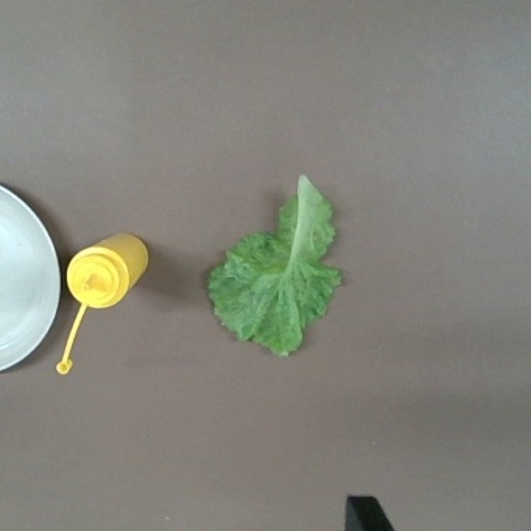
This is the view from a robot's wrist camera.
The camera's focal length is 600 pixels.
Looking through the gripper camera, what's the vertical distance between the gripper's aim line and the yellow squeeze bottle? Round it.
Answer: Up 4 cm
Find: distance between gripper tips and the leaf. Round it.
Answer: 42 cm
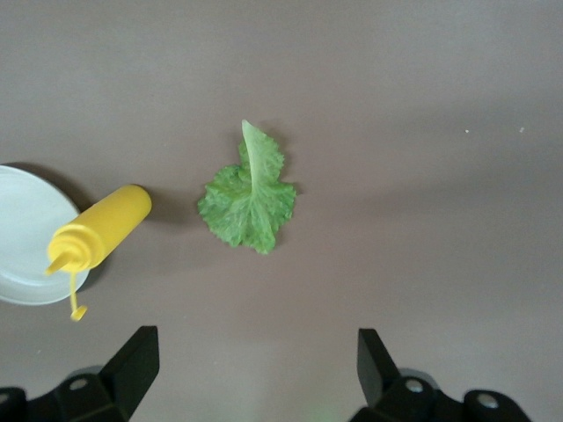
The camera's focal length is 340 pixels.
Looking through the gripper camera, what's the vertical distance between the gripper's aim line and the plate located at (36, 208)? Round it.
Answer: Up 3 cm
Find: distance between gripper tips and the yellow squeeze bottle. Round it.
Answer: 22 cm
